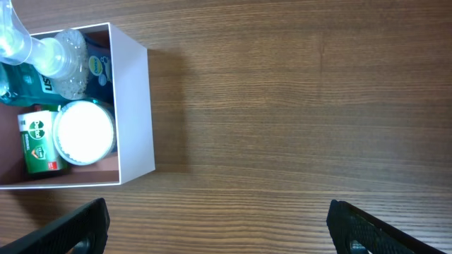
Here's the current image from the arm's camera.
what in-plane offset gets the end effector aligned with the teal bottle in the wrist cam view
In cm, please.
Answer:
The move is 22.1 cm to the left and 0.2 cm up.
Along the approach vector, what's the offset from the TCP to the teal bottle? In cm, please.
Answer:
Around 17.4 cm forward.
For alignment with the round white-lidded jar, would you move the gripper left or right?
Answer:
Left!
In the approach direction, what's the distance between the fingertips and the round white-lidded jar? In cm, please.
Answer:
Roughly 18.5 cm.
